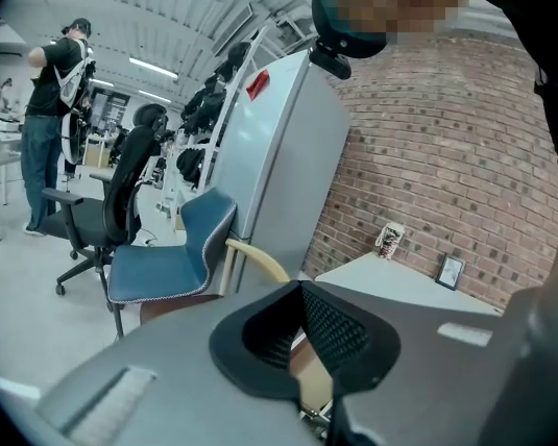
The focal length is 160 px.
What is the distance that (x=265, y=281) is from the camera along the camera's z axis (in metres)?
0.85

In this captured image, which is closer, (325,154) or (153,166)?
(325,154)

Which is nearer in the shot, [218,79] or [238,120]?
[238,120]

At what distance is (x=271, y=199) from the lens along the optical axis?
2.139 feet

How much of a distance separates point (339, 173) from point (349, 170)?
74 millimetres

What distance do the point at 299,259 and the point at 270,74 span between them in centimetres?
105.0

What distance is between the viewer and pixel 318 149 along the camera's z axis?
2.328ft

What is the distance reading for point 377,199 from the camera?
2.521ft

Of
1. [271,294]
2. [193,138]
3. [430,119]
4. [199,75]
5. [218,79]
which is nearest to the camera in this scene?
[271,294]

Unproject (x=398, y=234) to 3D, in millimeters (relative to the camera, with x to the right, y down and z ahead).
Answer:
(541, 67, 602)

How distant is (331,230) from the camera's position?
98.2 cm

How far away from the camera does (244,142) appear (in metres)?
0.65

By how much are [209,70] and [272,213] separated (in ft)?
13.01

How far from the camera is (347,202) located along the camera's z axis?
899mm

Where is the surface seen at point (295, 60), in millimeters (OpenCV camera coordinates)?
(48, -655, 447)

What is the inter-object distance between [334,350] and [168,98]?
6733mm

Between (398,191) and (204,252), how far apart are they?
0.93 meters

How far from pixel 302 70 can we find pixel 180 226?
157.6 centimetres

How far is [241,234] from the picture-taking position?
24.40 inches

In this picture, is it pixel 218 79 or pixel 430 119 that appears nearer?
pixel 430 119

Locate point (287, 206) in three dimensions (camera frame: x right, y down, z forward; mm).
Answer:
(38, -75, 731)

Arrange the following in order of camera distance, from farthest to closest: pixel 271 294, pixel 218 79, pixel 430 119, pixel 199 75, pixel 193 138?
pixel 199 75
pixel 193 138
pixel 218 79
pixel 430 119
pixel 271 294

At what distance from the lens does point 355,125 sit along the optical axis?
2.767 feet
